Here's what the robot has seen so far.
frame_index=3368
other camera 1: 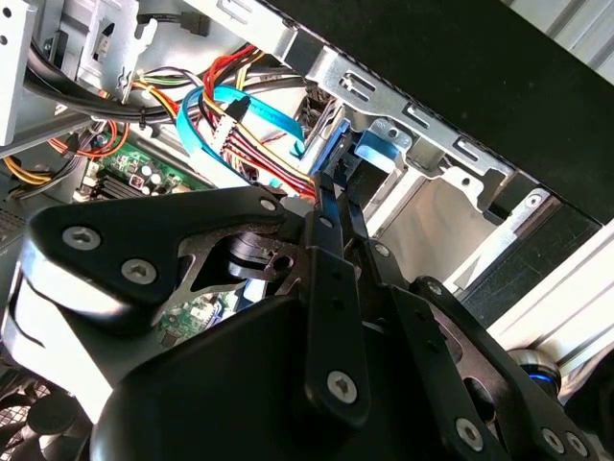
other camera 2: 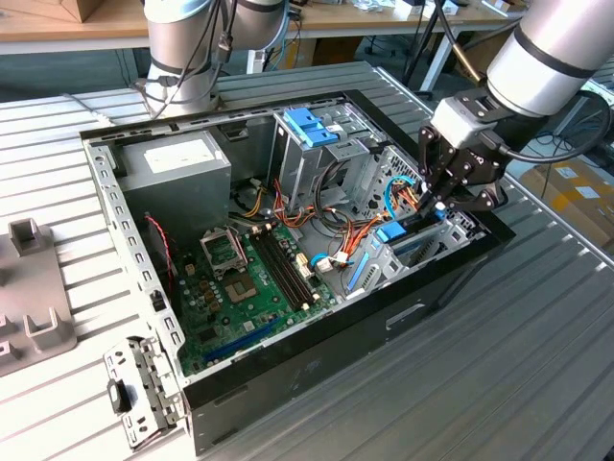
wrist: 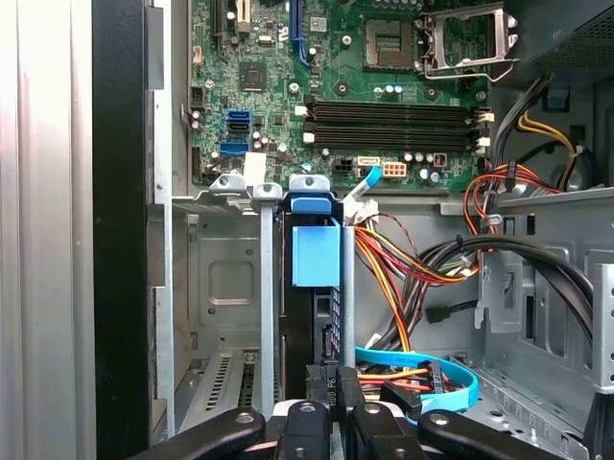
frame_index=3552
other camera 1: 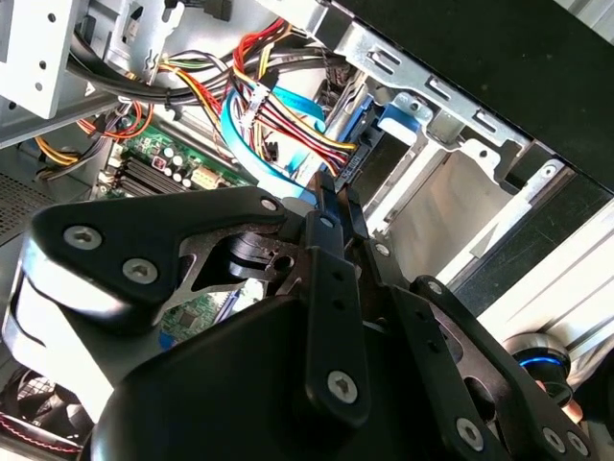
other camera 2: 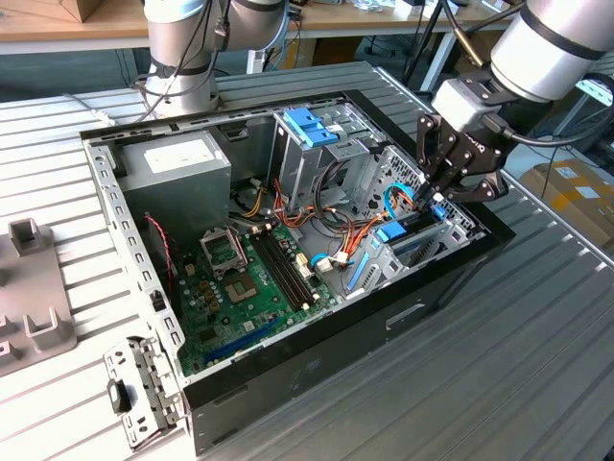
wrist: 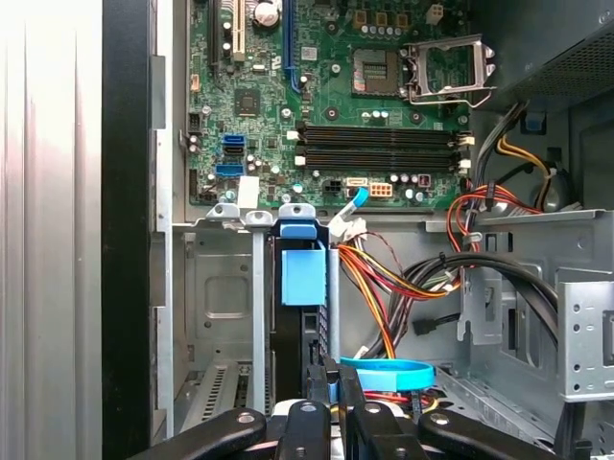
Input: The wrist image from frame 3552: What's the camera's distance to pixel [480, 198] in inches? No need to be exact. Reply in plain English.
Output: The depth is 12 inches.
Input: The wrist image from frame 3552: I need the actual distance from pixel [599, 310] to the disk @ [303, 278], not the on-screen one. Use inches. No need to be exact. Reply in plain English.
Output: Around 6 inches.
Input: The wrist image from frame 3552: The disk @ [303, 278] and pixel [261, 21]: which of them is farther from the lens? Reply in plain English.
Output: It's pixel [261, 21].
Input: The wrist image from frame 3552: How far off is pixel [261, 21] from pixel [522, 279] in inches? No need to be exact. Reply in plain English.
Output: ~11 inches
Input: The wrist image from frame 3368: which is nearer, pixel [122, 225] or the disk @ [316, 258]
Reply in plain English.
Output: It looks like pixel [122, 225] is nearer.
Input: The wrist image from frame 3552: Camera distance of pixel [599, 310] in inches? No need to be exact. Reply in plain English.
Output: Close to 7 inches.
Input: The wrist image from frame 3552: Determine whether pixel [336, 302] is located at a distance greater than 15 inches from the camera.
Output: no
